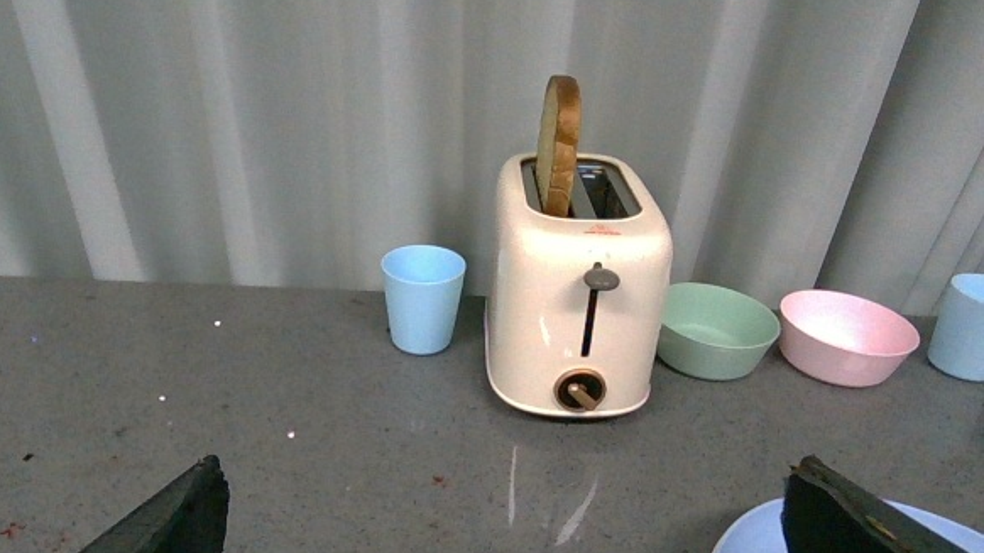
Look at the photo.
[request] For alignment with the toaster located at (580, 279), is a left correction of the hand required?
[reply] no
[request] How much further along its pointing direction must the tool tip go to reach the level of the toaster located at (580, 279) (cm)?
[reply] approx. 36 cm
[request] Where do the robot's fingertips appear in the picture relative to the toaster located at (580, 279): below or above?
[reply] below
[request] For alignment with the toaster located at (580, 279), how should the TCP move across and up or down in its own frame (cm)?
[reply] 9 cm to the right / 14 cm down
